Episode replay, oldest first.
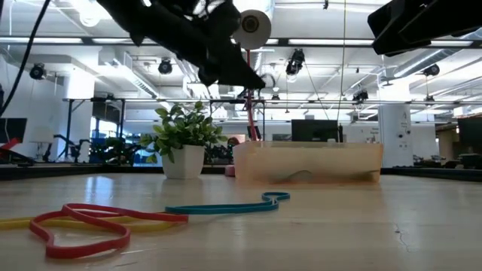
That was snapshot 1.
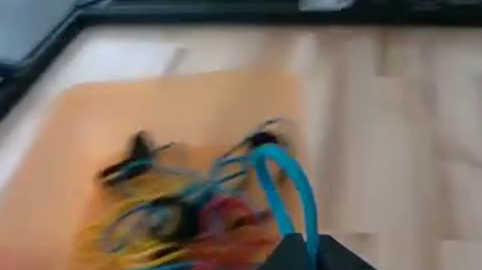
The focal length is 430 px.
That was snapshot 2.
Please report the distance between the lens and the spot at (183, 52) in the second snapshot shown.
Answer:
The distance between the lens and the spot at (183, 52) in the second snapshot shown is 19.7 inches.
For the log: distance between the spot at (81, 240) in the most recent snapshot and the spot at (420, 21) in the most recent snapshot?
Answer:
The 3D distance between the spot at (81, 240) in the most recent snapshot and the spot at (420, 21) in the most recent snapshot comes to 15.8 inches.
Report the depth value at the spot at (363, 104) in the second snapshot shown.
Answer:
Along the camera's viewing axis, the spot at (363, 104) in the second snapshot shown is 15.3 inches out.
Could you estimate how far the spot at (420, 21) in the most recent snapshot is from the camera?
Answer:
The z-distance from the camera to the spot at (420, 21) in the most recent snapshot is 18.5 inches.
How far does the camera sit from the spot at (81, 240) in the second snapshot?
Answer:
The photo places the spot at (81, 240) in the second snapshot at a depth of 12.4 inches.
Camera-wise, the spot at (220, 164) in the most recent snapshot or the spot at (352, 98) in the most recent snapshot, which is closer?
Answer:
Out of the spot at (220, 164) in the most recent snapshot and the spot at (352, 98) in the most recent snapshot, closest to the camera is the spot at (220, 164) in the most recent snapshot.
